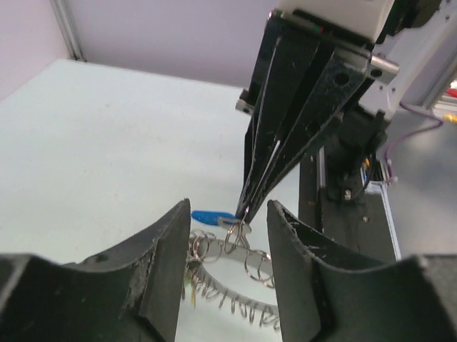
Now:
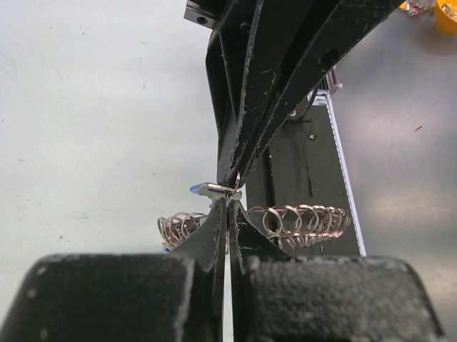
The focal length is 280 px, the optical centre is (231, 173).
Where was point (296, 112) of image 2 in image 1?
[351, 195]
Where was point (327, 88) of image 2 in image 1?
[382, 179]
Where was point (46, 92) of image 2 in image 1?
[146, 150]
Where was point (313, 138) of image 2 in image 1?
[366, 220]
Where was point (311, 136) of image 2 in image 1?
[364, 218]
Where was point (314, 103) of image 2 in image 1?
[368, 190]
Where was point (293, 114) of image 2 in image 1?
[348, 196]
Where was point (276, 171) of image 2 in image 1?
hidden
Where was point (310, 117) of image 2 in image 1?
[364, 202]
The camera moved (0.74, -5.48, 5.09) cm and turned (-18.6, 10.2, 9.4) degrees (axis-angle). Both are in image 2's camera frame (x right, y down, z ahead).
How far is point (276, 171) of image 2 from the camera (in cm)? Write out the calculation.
Match in image 1: hidden, so can't triangulate
Estimated depth ≈ 43.5 cm
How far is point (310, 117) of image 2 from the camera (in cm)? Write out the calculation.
Match in image 1: (364, 202)
Lens distortion: small
Without the rotation = (364, 202) rotated by (18.6, -10.2, -9.4) degrees = (305, 94)
Parallax in y = 94 − 117 = -23 px
Pixels from centre = 94 − 173 = -79 px
Depth = (focal length × move down − pixels from centre × move ahead) ÷ parallax = (280 × (-5.48) − (-79) × 5.09) ÷ (-23) = (-1534.4 − (-402.11)) ÷ (-23) = -1132.29 ÷ (-23) = 49.2 cm
